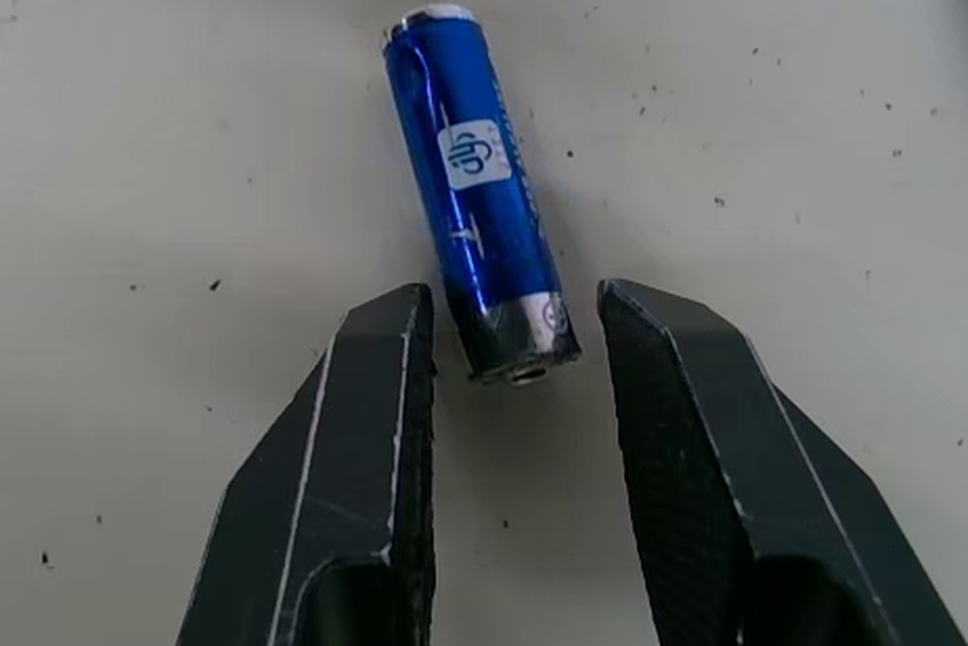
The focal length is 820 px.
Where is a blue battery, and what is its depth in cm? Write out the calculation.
Location: (503, 290)
Edges: (421, 10), (530, 380)
Size in pixels = √((530 − 421)² + (380 − 10)²) = 386 px
Physical size ≈ 4.7 cm
Distance from the camera = focal length × physical size ÷ size in pixels = 820 × 4.7 ÷ 386 = 10.0 cm
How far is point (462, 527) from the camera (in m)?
0.090
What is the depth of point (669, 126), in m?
0.112
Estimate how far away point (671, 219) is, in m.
0.108
